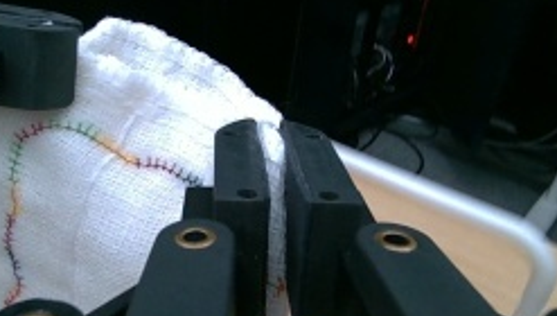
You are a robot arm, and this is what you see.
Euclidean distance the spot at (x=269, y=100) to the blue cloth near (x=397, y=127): Can't see any blue cloth.
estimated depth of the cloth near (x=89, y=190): 133 mm.
